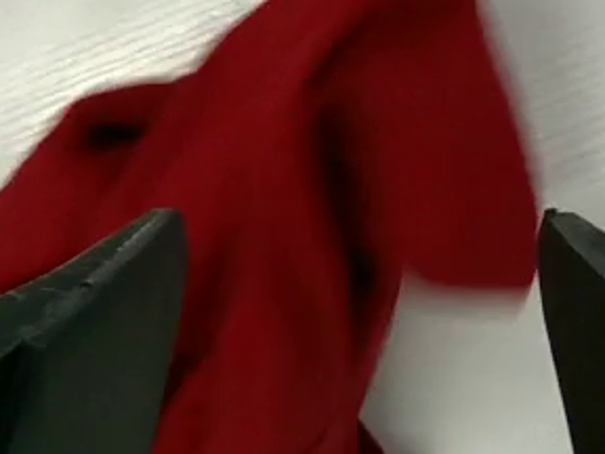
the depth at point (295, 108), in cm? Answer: From the viewpoint of this photo, point (295, 108) is 21 cm away.
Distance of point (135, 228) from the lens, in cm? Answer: The depth of point (135, 228) is 14 cm.
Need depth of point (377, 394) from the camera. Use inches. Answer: Along the camera's viewing axis, point (377, 394) is 12 in out.
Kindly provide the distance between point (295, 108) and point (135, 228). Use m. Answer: The Euclidean distance from point (295, 108) to point (135, 228) measures 0.09 m.
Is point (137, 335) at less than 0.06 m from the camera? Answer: no
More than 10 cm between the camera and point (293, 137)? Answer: yes
